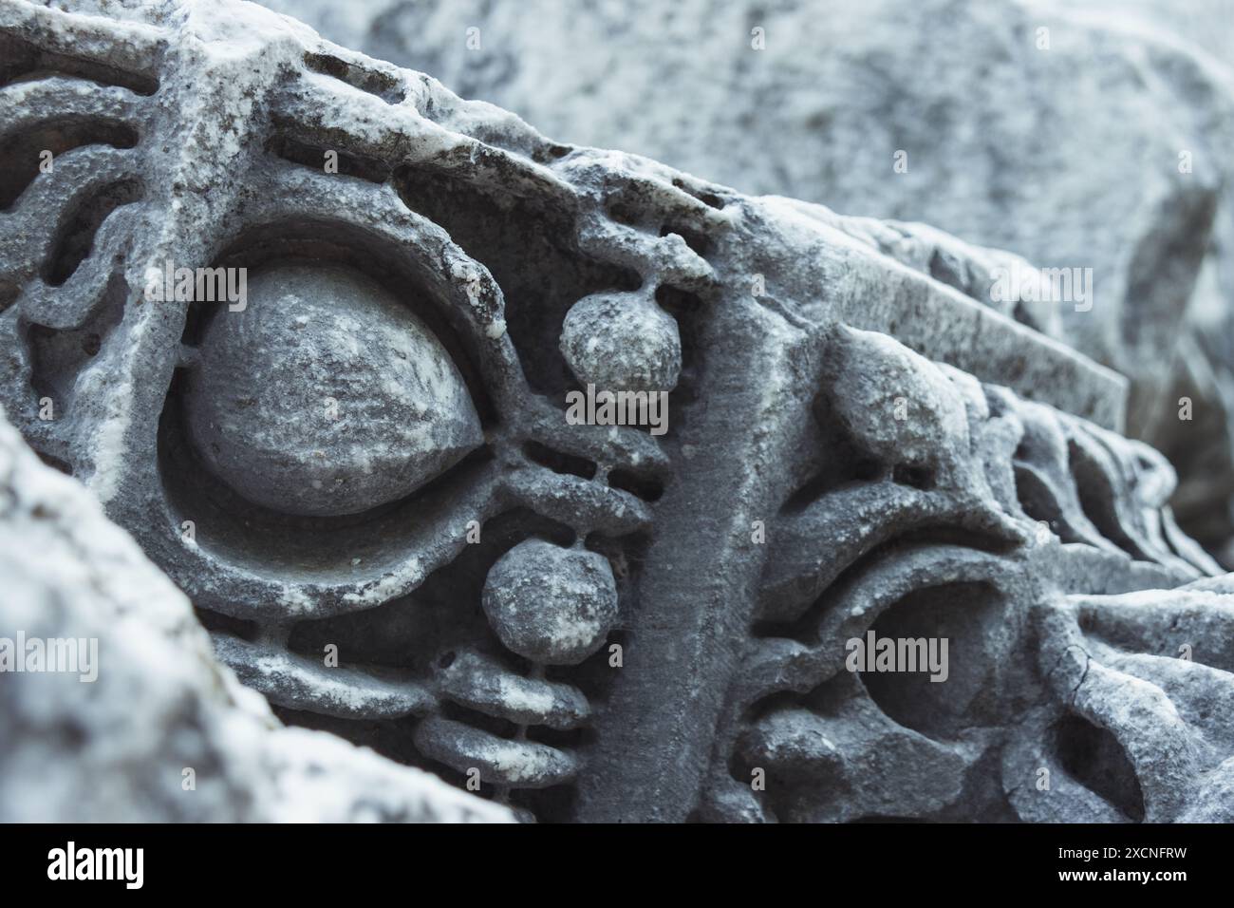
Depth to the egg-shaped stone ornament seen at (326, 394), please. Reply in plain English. The scene depth at the egg-shaped stone ornament seen at (326, 394) is 75.7 centimeters.
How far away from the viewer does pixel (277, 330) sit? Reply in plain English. Pixel (277, 330) lies at roughly 75.5 centimeters from the camera.
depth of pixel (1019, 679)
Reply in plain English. The picture puts pixel (1019, 679) at a depth of 88.1 centimeters.
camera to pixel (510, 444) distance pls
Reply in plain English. Pixel (510, 444) sits 81.8 centimeters from the camera.
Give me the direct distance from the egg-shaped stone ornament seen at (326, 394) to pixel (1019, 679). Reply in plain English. The distance separating the egg-shaped stone ornament seen at (326, 394) and pixel (1019, 679) is roughly 34.7 centimeters.
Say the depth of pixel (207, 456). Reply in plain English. The camera sees pixel (207, 456) at a depth of 76.6 centimeters.
